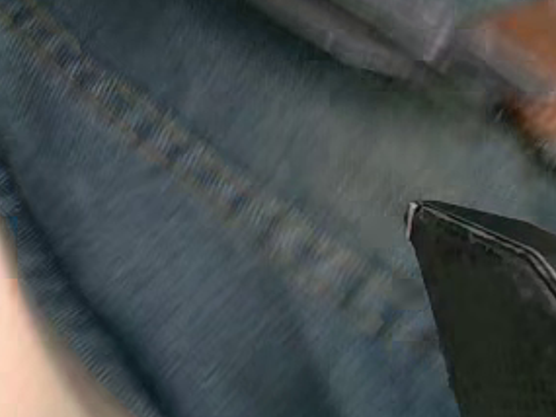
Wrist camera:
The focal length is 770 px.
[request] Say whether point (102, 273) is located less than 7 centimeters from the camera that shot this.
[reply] no
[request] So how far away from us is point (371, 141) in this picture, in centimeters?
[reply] 16.8 centimeters
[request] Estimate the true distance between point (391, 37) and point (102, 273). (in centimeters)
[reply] 7.5 centimeters
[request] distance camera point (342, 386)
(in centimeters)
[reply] 14.8 centimeters
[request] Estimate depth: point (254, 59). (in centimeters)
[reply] 17.2 centimeters
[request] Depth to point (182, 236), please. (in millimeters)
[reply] 159 millimeters
